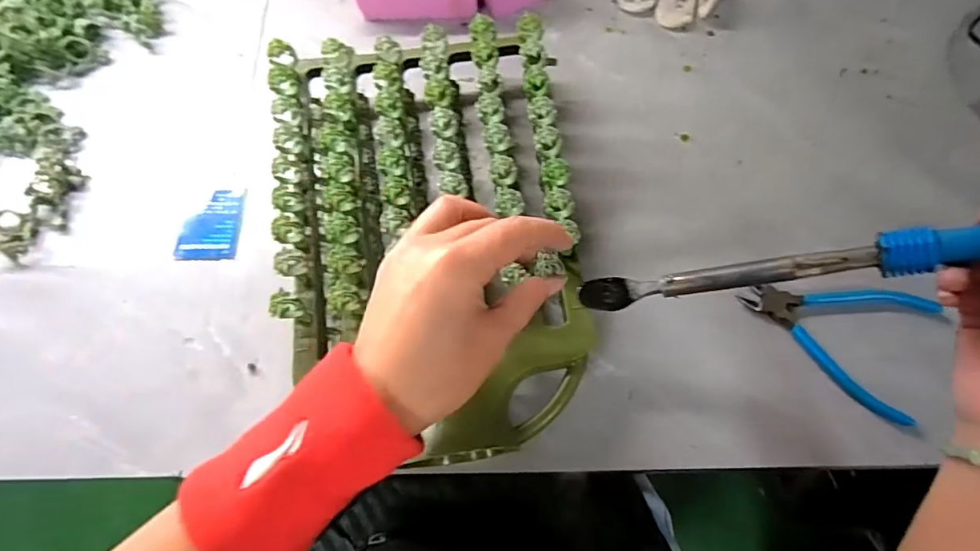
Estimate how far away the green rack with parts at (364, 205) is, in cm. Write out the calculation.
Edge pixels: (431, 26), (431, 467)
Real span ≈ 32.4 cm
Apparent span = 467 - 26 = 441 px
Focal length ≈ 520 px
Depth = focal length × real span / apparent span = 520 × 32.4 / 441 = 38.2 cm
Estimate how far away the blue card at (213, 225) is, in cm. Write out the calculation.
Edge pixels: (174, 258), (243, 193)
Real span ≈ 7.8 cm
Apparent span = √((243 - 174)² + (258 - 193)²) = 95 px
Depth = focal length × real span / apparent span = 520 × 7.8 / 95 = 42.7 cm
